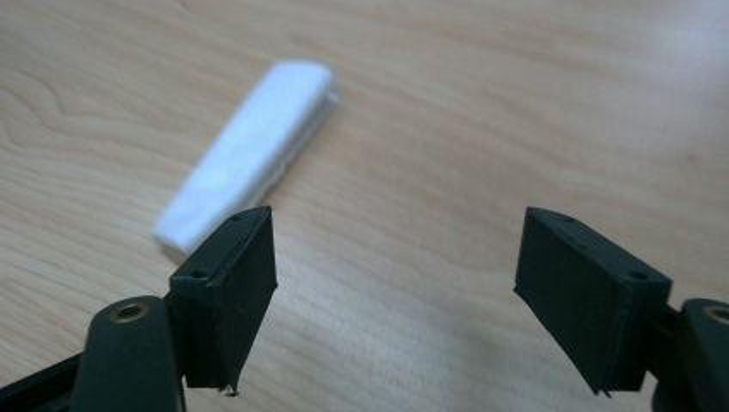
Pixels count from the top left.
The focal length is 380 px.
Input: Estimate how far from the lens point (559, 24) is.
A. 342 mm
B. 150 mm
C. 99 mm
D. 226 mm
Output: D
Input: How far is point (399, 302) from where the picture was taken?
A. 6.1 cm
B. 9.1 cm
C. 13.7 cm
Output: C
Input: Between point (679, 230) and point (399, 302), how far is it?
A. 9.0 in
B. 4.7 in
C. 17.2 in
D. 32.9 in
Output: B
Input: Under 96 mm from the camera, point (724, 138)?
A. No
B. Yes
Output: A
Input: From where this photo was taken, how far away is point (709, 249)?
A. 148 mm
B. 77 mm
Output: A
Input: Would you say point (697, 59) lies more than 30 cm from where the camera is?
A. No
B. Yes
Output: A
